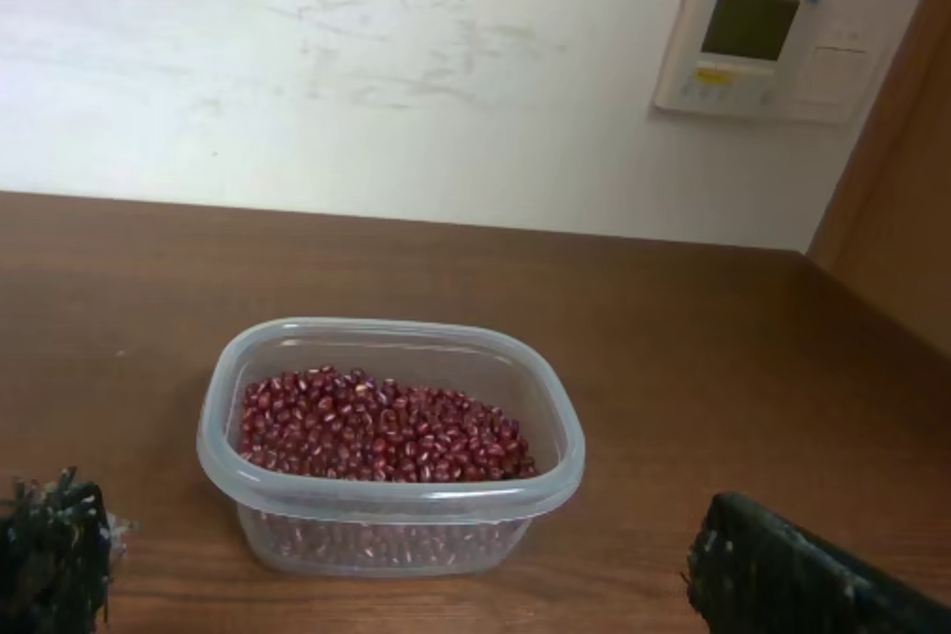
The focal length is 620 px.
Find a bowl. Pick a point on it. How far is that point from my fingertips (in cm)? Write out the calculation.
Where the fingertips would meet: at (408, 518), depth ≈ 9.5 cm
Bowl: at (329, 527), depth ≈ 24.0 cm
Ahead = object depth − fingertip depth = 24.0 − 9.5 = 14.5 cm
Right of the fingertips ≈ -3.1 cm
Down from the fingertips ≈ 5.7 cm
Distance = √(ahead² + right² + down²) = √(14.5² + (-3.1)² + 5.7²) = 15.9 cm
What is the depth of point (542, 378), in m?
0.29
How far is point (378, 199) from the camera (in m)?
0.61
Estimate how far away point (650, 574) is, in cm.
29.3
